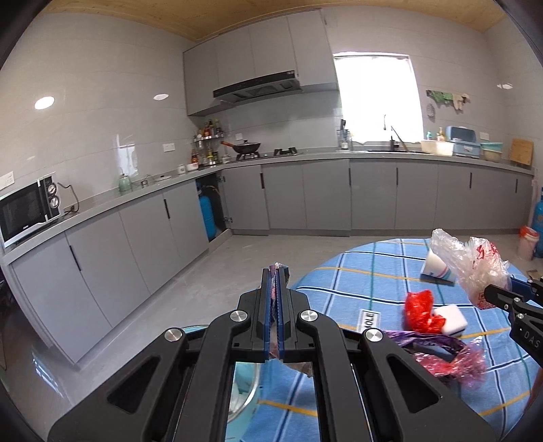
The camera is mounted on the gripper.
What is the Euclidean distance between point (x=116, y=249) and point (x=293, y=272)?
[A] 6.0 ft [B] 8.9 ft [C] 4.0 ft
C
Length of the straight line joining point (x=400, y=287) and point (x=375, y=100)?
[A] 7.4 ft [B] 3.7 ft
A
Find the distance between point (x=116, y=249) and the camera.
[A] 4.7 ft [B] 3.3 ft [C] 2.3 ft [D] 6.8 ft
B
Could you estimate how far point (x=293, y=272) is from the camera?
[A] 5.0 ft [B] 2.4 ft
A
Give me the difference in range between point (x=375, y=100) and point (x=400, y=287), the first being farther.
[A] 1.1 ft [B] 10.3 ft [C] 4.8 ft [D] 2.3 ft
C
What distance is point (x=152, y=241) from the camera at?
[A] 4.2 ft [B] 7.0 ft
A
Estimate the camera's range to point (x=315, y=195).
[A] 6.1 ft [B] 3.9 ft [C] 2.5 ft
A
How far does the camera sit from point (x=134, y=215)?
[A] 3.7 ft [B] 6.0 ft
A
